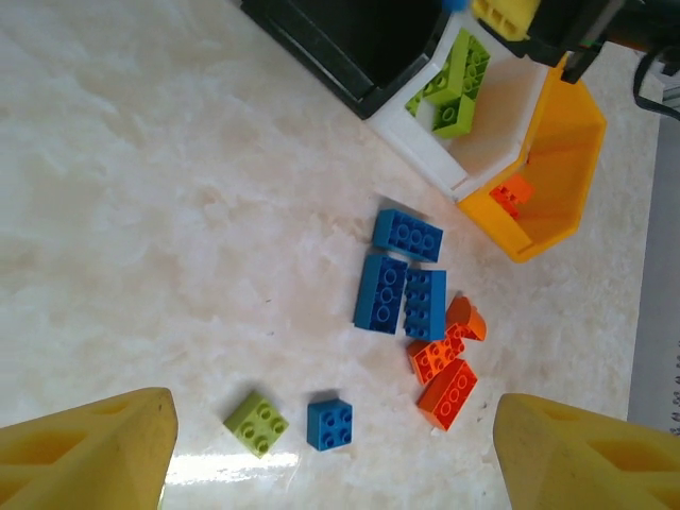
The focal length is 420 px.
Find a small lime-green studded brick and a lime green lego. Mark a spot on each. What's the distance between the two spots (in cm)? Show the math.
Small lime-green studded brick: pixel (256, 424), depth ≈ 29.2 cm
Lime green lego: pixel (452, 116), depth ≈ 39.2 cm
Gap in the image plane ≈ 30.0 cm
Depth gap = 39.2 - 29.2 = 10.0 cm
Straight-line distance = sqrt(gap in the image plane^2 + depth gap^2) = sqrt(30.0^2 + 10.0^2) = 31.6 cm
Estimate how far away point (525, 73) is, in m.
0.389
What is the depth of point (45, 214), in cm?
23.8
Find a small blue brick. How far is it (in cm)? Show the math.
Pixel: (400, 233)
Edges: (402, 253), (414, 217)
Span in the image = sqrt((414 - 402)^2 + (253 - 217)^2) = 38 px
Real span ≈ 3.3 cm
Depth = focal length * real span / span in the image = 420 * 3.3 / 38 = 36.5 cm
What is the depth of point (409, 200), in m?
0.398
